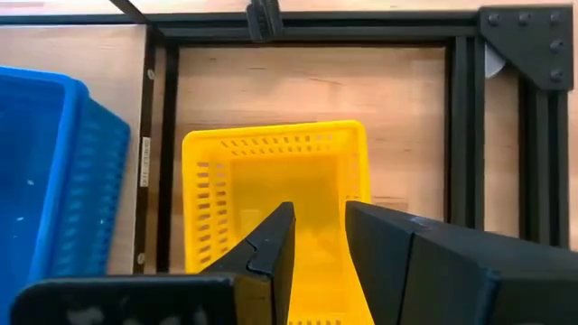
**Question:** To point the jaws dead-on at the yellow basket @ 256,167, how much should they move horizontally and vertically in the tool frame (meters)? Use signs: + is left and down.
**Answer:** 0.043, 0.032

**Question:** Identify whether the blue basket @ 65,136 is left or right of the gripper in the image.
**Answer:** left

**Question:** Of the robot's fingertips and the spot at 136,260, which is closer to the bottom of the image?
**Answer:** the spot at 136,260

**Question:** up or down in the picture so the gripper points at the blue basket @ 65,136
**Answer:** up

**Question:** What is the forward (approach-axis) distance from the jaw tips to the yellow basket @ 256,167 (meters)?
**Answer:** 0.128

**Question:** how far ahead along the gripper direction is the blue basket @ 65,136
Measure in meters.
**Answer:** 0.052

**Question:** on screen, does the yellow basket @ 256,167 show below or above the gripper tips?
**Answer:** above

